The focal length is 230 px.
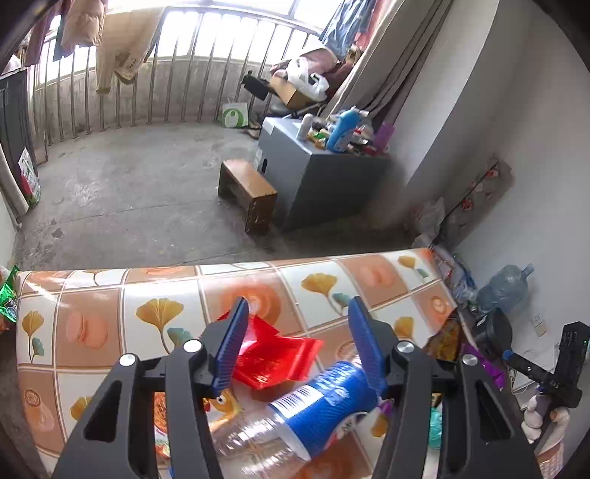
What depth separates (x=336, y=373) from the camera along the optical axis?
0.160 m

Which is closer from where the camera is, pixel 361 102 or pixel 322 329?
pixel 322 329

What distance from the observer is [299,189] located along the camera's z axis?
2.760 feet

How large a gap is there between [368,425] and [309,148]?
785 mm

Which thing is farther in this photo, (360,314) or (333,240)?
(333,240)

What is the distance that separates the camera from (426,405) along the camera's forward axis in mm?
44

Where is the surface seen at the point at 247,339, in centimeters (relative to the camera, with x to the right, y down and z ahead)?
(-4.2, 8.8, 18.6)

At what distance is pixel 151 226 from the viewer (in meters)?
0.824

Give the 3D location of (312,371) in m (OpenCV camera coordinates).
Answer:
(0.018, 0.135, 0.206)

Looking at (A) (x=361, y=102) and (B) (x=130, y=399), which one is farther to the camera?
(A) (x=361, y=102)

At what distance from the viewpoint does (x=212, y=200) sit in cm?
102.8

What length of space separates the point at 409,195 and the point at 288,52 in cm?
150.4

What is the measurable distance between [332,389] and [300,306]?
11.9 centimetres

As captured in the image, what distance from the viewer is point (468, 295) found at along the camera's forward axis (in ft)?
3.349

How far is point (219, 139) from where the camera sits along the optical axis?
1.475 meters

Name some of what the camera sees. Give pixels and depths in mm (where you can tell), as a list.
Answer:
- black cooker (493, 328)
- tiled tablecloth (146, 306): 196 mm
- small wooden stool (247, 191): 851 mm
- grey cabinet (318, 183): 872 mm
- crumpled red wrapper (275, 356): 179 mm
- blue label (314, 403): 134 mm

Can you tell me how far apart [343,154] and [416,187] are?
0.565m

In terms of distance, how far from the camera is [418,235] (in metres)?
1.260
